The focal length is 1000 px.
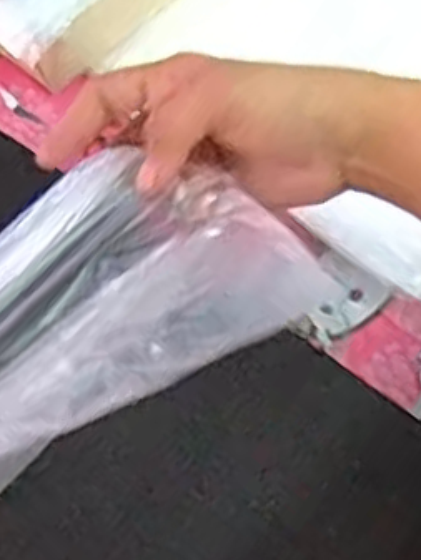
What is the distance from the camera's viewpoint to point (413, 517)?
51.4cm

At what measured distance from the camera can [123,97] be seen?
17.88 inches

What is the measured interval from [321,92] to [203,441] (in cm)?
19.9

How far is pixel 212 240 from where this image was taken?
428 mm

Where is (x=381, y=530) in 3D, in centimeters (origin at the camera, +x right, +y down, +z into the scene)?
(8.5, 12.4, 51.5)

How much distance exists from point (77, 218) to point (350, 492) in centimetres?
20.2

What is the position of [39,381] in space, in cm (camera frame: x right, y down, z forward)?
(-6.7, 3.9, 39.5)

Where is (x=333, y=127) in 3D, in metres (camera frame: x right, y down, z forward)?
(0.052, -0.065, 0.424)

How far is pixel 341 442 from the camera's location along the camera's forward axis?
523 millimetres

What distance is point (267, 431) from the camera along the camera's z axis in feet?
1.722

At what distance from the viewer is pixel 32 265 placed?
1.428 ft

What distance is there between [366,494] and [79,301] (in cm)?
19.2

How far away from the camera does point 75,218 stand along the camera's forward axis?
0.442 m

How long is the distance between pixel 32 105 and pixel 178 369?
1.082ft

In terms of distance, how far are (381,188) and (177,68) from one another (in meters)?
0.107

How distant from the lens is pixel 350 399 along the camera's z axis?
52.3 cm

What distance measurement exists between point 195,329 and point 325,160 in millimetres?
100

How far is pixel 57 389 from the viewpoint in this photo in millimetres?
388
